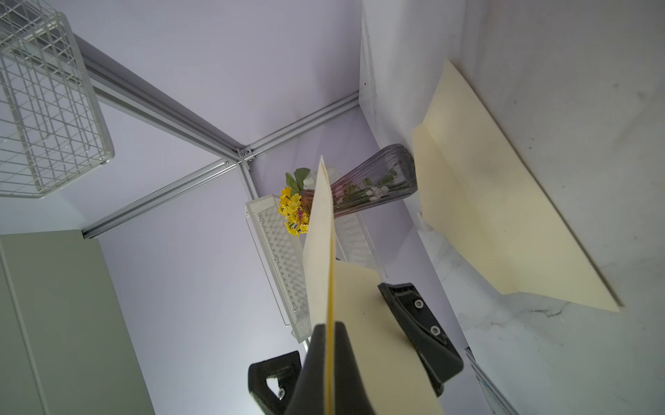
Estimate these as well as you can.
Prompt: Give me the range from the camera to the spot at (286, 15). Answer in millimetres.
Response: 354

Prompt: The spot at (464, 146) or the spot at (260, 118): which one is nearer the camera?
Response: spot at (464, 146)

Prompt: What's the camera depth reading for the spot at (541, 177)? Answer in millimetres.
Response: 175

Prompt: If I drew a straight line from the spot at (464, 146) to the spot at (260, 118), how long would it be? Answer in millimetres.
Response: 491

Prompt: Depth check: is the spot at (404, 321) in front of the spot at (326, 64) from the camera's point of view? (yes/no)
Response: yes

Prompt: Tell me if the spot at (296, 398) is nearer to the camera than 100 millimetres. (yes/no)
Response: yes

